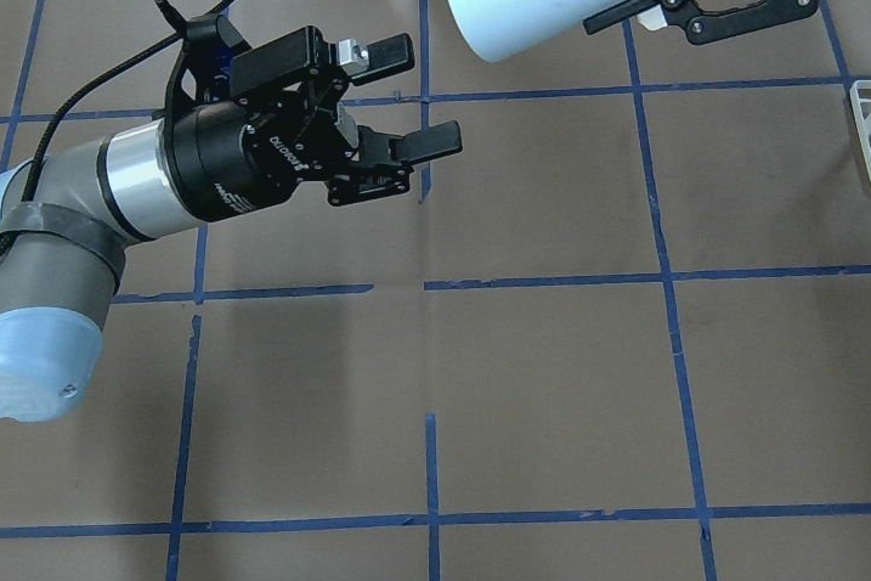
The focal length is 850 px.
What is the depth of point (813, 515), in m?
0.771
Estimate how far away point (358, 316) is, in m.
0.873
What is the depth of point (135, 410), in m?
0.845
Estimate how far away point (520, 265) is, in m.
0.888
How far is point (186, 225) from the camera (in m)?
0.563
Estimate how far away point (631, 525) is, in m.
0.771
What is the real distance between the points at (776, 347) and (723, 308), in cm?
6.3
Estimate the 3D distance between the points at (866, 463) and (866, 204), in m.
0.284
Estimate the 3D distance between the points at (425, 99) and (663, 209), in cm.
29.7
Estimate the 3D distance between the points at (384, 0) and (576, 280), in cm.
43.3
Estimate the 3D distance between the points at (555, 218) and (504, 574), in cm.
37.0
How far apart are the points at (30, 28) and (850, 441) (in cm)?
103.7
